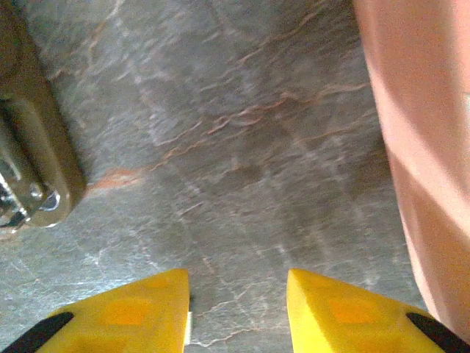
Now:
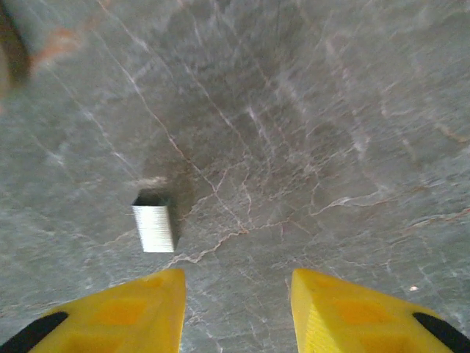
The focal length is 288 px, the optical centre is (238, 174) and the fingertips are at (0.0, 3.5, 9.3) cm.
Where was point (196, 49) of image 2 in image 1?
[243, 200]
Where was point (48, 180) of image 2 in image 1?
[80, 274]
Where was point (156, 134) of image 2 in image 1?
[191, 253]
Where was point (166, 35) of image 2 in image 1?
[218, 186]
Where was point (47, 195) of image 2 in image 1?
[76, 285]
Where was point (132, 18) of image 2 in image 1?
[190, 170]
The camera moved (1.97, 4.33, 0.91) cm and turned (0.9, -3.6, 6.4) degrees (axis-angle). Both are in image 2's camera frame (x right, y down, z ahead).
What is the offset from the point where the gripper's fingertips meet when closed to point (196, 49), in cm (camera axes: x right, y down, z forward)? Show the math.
In image 1: (243, 200)
Lens distortion: small
Corrected for the turn = (243, 200) rotated by (-0.9, 3.6, -6.4) degrees = (264, 203)
Disparity in y = 203 - 49 = 154 px
Pixels from centre = 203 - 174 = 29 px
Depth = (focal length * move down - pixels from centre * move ahead) / disparity = (288 * 4.33 - 29 * 0.91) / 154 = (1247.04 - 26.39) / 154 = 1220.65 / 154 = 7.9 cm
Right of the camera = (x - centre x) * depth / focal length = (196 - 238) * 7.9 / 288 = -1.2 cm
Down from the camera = (y - centre y) * depth / focal length = (49 - 174) * 7.9 / 288 = -3.4 cm
Offset = (right, down, depth) - fingertips = (-1.2, -3.4, 7.9) - (0.0, 3.5, 9.3) = (-1.2, -6.9, -1.4) cm
Would closing now pinch that exact spot? no
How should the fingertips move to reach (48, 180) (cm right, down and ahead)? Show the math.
In image 1: (80, 274)
Lens distortion: small
Corrected for the turn = (80, 274) rotated by (-0.9, 3.6, -6.4) degrees = (114, 292)
Disparity in y = 292 - 180 = 112 px
Pixels from centre = 292 - 174 = 118 px
Depth = (focal length * move down - pixels from centre * move ahead) / disparity = (288 * 4.33 - 118 * 0.91) / 112 = (1247.04 - 107.38) / 112 = 1139.66 / 112 = 10.2 cm
Right of the camera = (x - centre x) * depth / focal length = (48 - 238) * 10.2 / 288 = -6.7 cm
Down from the camera = (y - centre y) * depth / focal length = (180 - 174) * 10.2 / 288 = 0.2 cm
Offset = (right, down, depth) - fingertips = (-6.7, 0.2, 10.2) - (0.0, 3.5, 9.3) = (-6.7, -3.3, 0.9) cm
Would closing now pinch that exact spot? no
